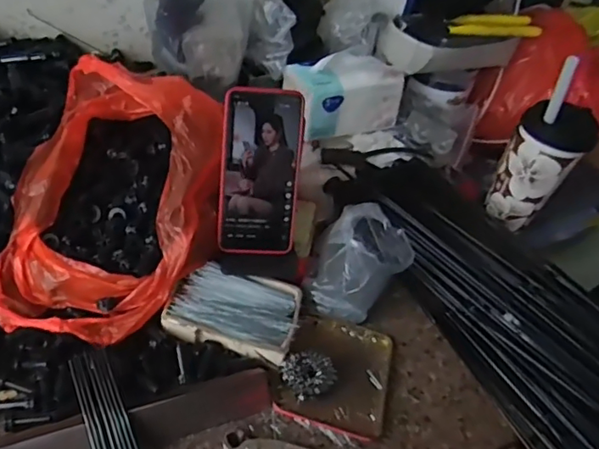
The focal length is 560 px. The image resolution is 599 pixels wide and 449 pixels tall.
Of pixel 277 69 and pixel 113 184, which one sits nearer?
pixel 113 184

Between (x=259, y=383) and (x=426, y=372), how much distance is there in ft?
0.572

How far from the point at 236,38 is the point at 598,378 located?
21.91 inches

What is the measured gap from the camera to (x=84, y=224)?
0.554 meters

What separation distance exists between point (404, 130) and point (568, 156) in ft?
0.690

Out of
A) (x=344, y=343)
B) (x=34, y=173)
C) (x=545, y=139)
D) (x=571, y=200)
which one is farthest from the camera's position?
(x=571, y=200)

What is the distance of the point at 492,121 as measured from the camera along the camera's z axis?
0.920 m

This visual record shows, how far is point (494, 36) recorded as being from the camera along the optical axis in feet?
2.820

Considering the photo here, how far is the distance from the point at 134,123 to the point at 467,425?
1.552ft

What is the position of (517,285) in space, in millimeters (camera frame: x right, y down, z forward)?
(230, 68, 640)

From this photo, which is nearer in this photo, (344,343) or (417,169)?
(344,343)

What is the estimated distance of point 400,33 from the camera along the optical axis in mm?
814

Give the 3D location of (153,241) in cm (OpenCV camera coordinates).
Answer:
(-14.6, 1.8, 54.0)

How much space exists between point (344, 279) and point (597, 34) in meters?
0.768

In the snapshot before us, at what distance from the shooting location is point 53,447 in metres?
0.439

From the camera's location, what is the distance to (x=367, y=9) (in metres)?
0.791

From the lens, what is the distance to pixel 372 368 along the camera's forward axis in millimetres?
572

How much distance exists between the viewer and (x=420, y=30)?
0.843 m

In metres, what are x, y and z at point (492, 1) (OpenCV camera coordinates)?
(0.290, -0.344, 0.914)

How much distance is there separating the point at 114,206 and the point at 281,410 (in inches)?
10.43

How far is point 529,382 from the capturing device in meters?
0.572

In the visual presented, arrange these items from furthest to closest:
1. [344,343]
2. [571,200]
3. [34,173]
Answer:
[571,200], [344,343], [34,173]
